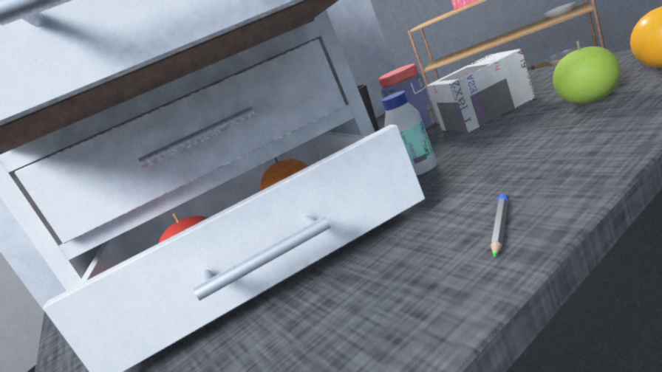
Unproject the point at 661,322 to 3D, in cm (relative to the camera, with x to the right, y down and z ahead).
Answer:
(90.5, 37.3, 116.9)

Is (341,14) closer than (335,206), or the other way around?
(335,206)

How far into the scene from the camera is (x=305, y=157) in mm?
641

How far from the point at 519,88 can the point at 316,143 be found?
0.989ft

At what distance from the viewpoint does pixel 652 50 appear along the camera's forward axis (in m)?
0.494

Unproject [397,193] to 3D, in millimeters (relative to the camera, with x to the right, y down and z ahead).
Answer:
(62, 7, 399)

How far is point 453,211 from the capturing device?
403 millimetres

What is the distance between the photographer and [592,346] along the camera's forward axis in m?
1.188

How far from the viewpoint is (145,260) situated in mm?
335

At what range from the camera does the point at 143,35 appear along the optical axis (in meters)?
0.242

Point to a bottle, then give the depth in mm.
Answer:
(410,131), 512 mm

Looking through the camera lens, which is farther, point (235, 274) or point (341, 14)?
point (341, 14)

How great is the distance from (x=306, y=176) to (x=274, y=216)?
0.044 m

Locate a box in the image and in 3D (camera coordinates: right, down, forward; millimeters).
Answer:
[482, 91], at (210, -131, 594)

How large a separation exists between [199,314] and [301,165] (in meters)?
0.214

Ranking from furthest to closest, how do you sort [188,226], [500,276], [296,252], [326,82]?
[326,82] > [188,226] > [296,252] > [500,276]

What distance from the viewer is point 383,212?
39.7 cm

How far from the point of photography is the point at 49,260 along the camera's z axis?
0.417 metres

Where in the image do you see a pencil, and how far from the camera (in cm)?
(499, 224), 33.4 cm

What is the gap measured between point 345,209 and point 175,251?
14.7cm
